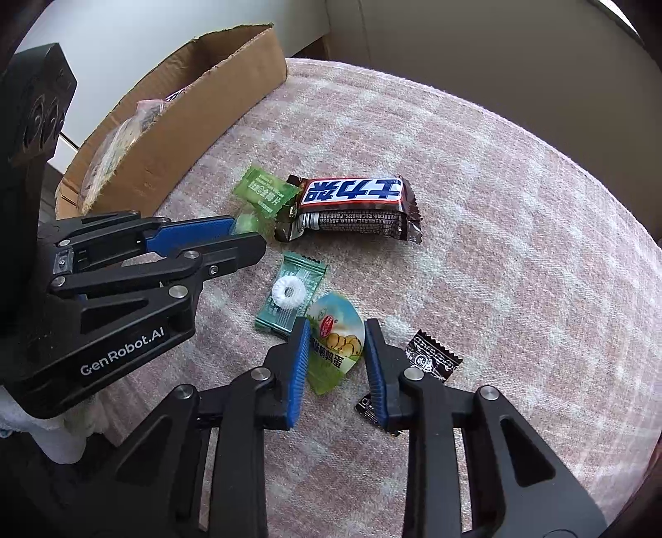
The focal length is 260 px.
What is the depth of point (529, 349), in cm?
10.7
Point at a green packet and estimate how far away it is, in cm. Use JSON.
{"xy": [336, 325], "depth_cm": 10.6}
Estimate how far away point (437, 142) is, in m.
0.156
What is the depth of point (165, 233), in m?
0.115
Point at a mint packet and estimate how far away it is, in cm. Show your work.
Pixel: (265, 191)
Edges: (252, 205), (276, 176)
Apparent span = sqrt((276 - 252)^2 + (205 - 176)^2) = 38 px
Actual span: about 2.2 cm
Distance from the camera = focal length * actual span / apparent span = 260 * 2.2 / 38 = 15.1 cm
